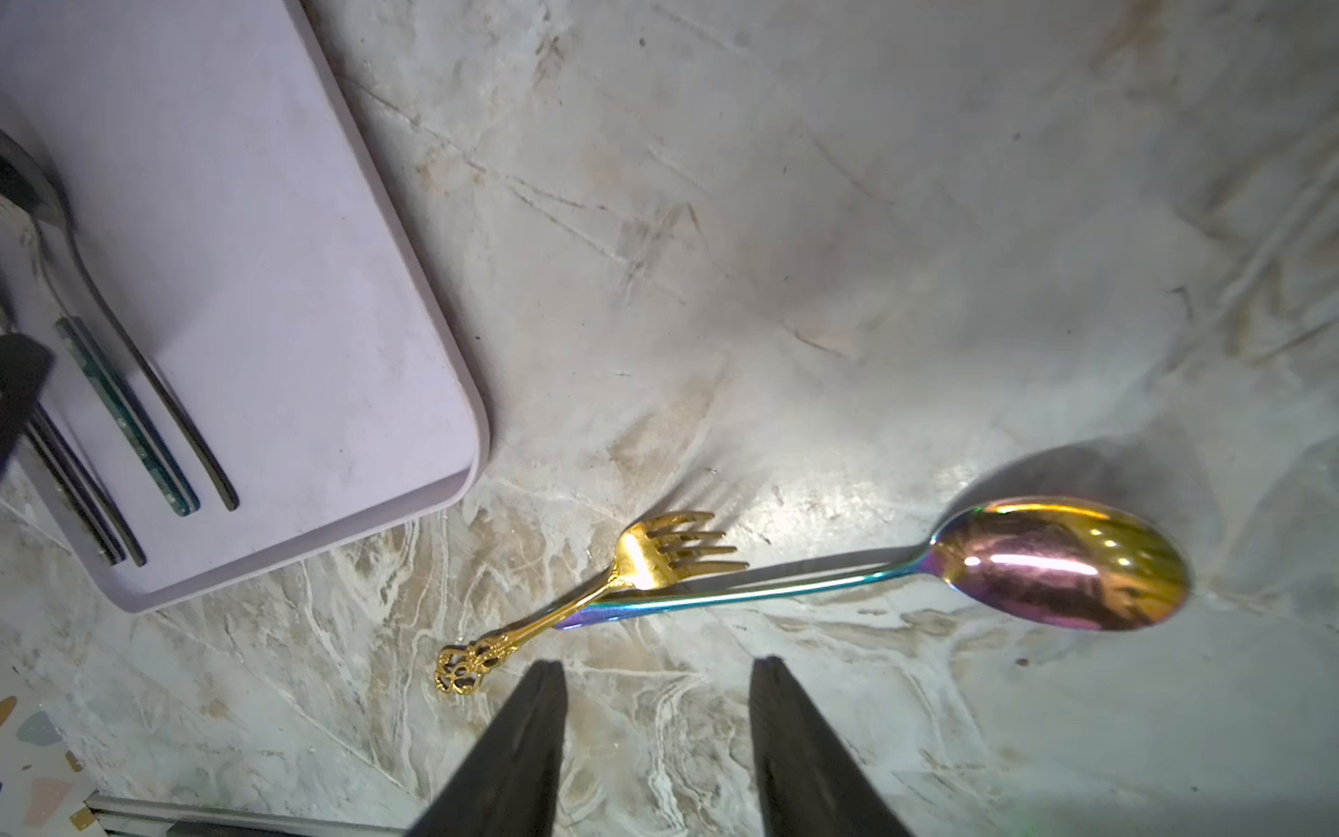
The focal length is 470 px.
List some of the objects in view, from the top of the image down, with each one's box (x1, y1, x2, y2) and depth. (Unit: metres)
- light purple tray: [0, 0, 487, 612]; 0.204 m
- iridescent spoon: [558, 497, 1191, 631]; 0.121 m
- gold fork: [434, 511, 748, 695]; 0.182 m

